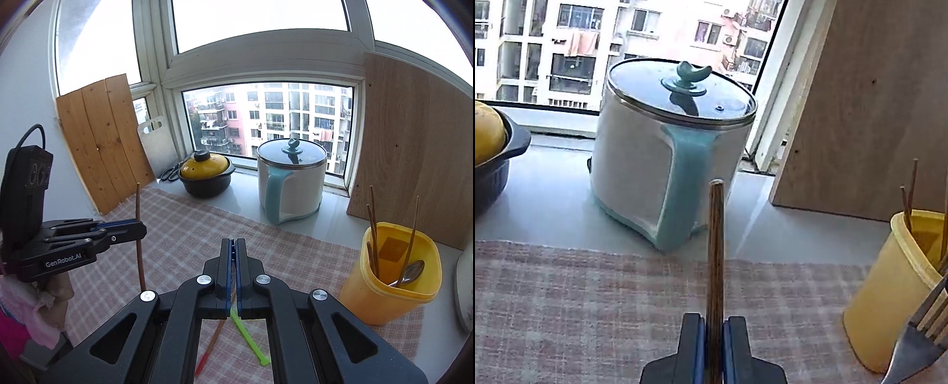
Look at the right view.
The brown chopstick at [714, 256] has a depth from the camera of 13.3 centimetres.
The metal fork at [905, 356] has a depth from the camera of 16.8 centimetres.
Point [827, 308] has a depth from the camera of 43.1 centimetres.
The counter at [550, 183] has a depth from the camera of 47.9 centimetres.
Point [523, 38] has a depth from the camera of 50.9 centimetres.
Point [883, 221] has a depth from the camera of 63.2 centimetres.
